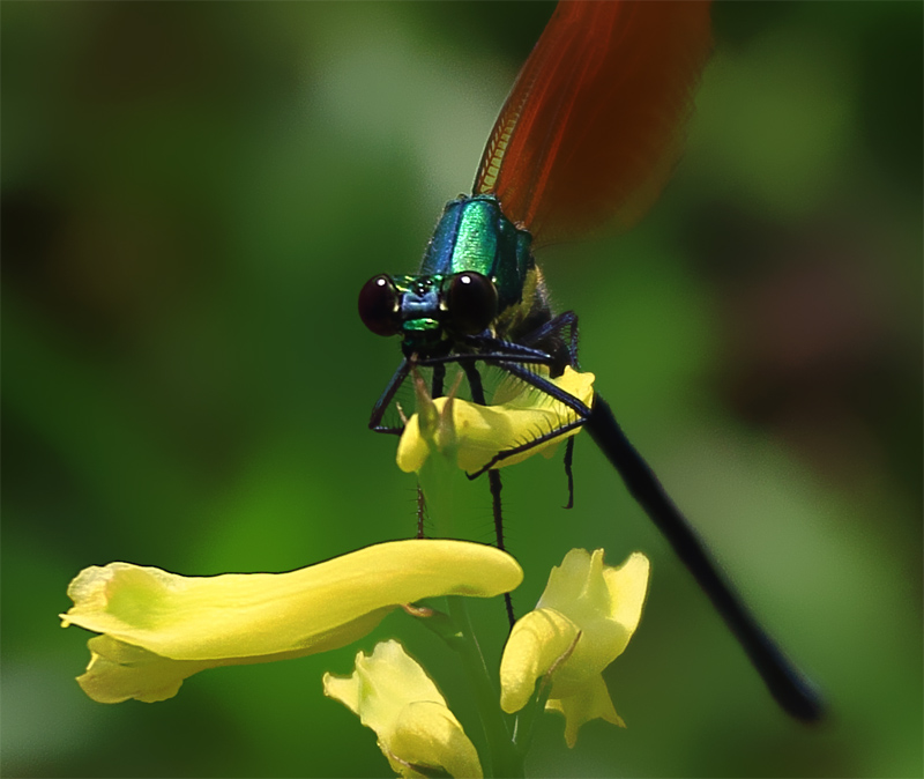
Question: Quick one: depth of the flower cluster?
A) 6.4 centimetres
B) 3.0 centimetres
C) 1.4 centimetres
Answer: A

Question: depth of the yellow flower at (259,609)
A) 13.7 centimetres
B) 6.5 centimetres
Answer: B

Question: Pixel (683,36) is how far from the camera?
A) 4.3 centimetres
B) 2.1 centimetres
C) 9.1 centimetres
Answer: C

Question: How far from the camera would you say pixel (603,132) is?
A) 4.4 centimetres
B) 9.5 centimetres
C) 2.1 centimetres
Answer: B

Question: How far is pixel (490,421) from where the picture was taken?
A) 7.0 centimetres
B) 12.3 centimetres
Answer: A

